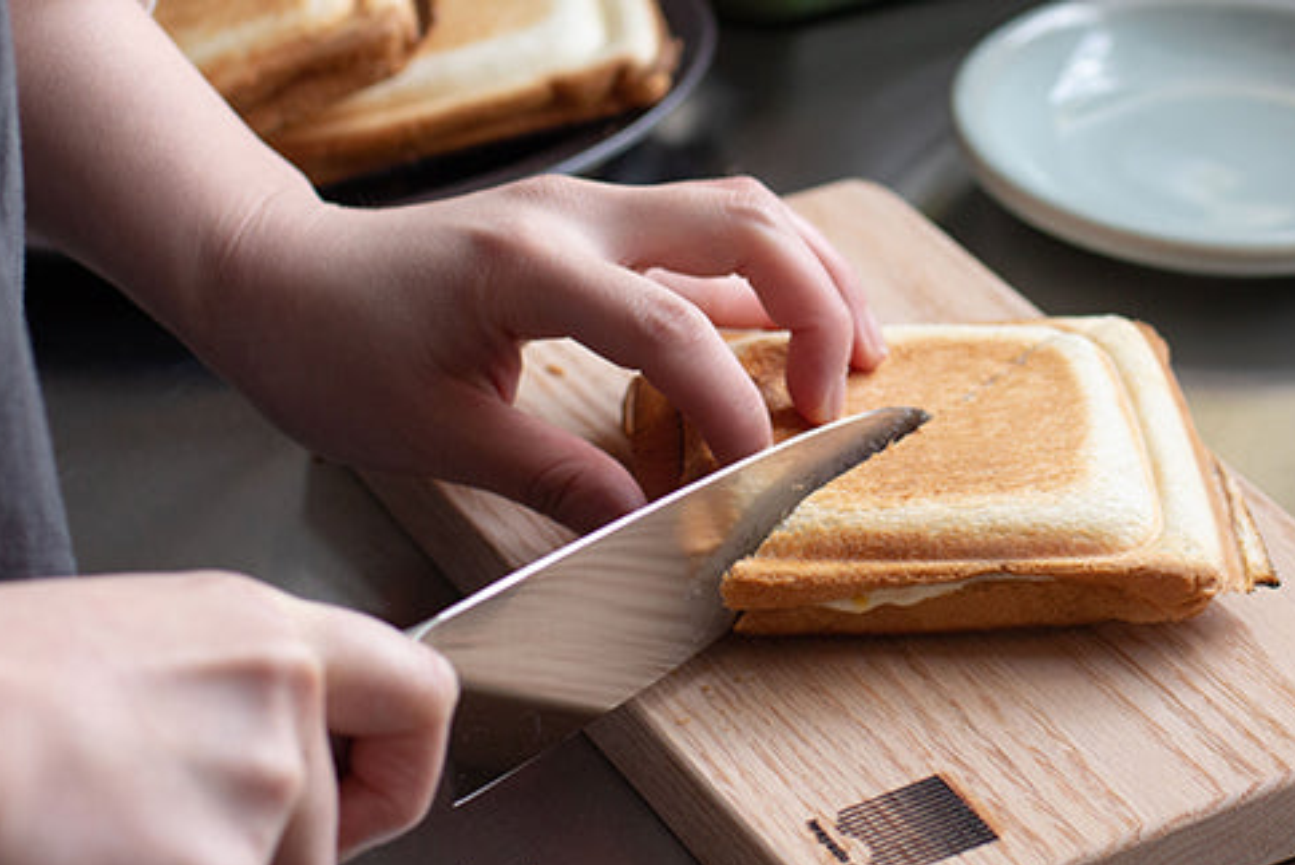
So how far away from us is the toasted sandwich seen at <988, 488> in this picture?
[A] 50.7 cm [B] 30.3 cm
A
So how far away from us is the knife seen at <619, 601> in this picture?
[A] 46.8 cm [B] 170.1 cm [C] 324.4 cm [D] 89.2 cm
A
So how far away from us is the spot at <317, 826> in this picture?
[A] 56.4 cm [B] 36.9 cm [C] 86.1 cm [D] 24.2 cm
B
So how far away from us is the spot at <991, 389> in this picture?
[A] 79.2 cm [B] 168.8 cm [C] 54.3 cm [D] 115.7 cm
C
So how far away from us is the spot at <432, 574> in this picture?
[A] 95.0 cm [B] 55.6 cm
B
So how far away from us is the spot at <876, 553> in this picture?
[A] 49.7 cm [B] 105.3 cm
A
